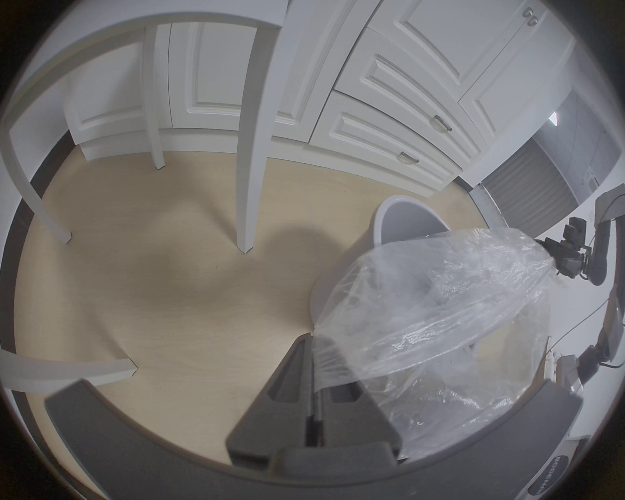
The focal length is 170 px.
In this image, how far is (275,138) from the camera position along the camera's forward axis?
1.443 feet

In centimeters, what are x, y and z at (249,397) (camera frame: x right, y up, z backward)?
(-10.9, -25.7, -22.5)

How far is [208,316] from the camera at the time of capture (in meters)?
0.26

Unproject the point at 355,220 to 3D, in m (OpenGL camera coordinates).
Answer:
(0.136, 0.093, -0.512)

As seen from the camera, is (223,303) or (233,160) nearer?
(223,303)

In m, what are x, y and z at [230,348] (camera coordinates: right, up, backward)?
(-0.144, -0.172, -0.254)

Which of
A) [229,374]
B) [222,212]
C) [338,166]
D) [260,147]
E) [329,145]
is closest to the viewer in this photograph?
[260,147]

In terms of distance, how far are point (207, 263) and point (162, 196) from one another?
22.4 centimetres

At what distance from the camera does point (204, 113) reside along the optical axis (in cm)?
31.1

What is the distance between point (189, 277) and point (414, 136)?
77.2 cm

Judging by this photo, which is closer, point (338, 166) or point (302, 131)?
point (302, 131)

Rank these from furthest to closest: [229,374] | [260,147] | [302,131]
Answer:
[302,131]
[229,374]
[260,147]

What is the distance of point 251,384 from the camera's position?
0.24 m

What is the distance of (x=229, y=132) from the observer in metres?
0.39

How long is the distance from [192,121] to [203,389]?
0.60 meters

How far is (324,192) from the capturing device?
51.8cm

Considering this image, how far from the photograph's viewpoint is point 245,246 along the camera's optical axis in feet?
1.03

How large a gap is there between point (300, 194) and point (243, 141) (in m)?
0.34

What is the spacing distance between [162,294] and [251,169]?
0.28m

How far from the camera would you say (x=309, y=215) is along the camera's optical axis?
17.84 inches

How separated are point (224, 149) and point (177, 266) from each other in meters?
0.38

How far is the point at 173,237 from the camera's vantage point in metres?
0.29

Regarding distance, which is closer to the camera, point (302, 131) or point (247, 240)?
point (247, 240)
